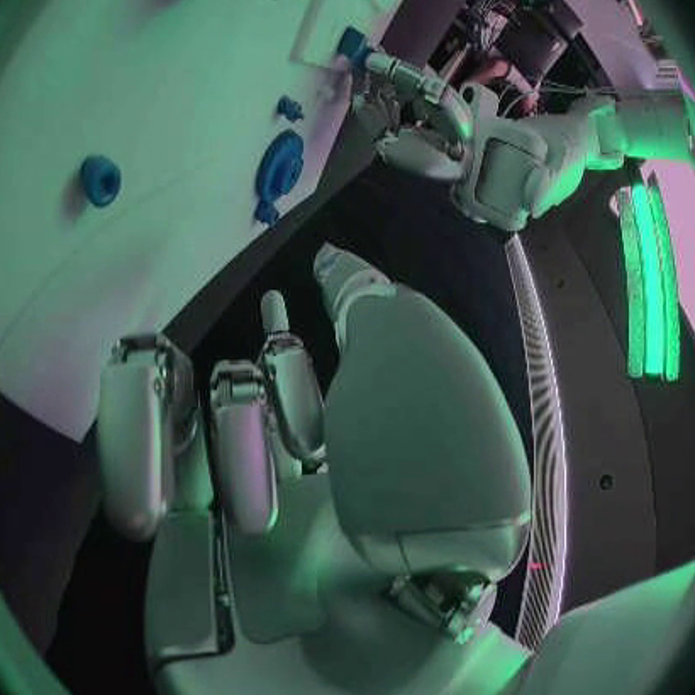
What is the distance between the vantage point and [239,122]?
0.116 metres

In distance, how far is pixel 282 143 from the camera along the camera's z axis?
165 mm

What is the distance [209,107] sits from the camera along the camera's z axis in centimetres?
8.6

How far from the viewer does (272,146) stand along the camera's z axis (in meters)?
0.163
